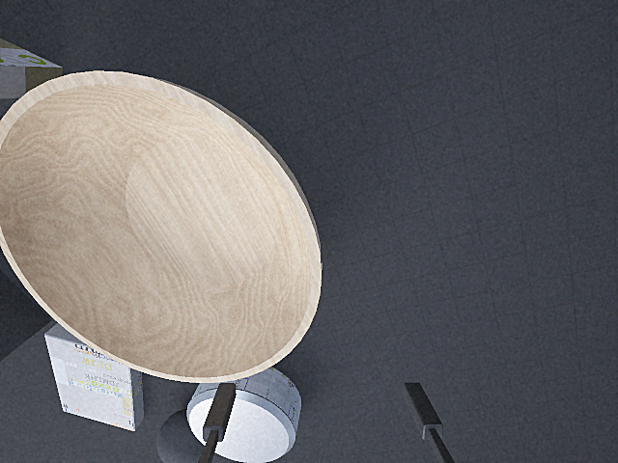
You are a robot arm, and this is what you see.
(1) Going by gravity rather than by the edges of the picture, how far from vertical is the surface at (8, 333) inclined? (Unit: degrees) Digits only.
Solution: 0
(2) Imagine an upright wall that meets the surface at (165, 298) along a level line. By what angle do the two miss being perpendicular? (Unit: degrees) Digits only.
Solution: 49
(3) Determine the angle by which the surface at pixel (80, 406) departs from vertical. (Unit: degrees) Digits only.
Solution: 90
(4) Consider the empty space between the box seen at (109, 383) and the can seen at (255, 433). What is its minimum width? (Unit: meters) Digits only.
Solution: 0.06
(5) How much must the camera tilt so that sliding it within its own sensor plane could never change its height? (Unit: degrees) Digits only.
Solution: 27
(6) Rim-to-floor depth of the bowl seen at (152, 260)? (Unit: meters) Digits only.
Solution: 0.05
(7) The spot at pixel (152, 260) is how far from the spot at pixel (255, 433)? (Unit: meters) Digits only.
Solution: 0.15
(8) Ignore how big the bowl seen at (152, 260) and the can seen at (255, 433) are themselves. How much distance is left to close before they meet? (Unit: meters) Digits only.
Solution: 0.04
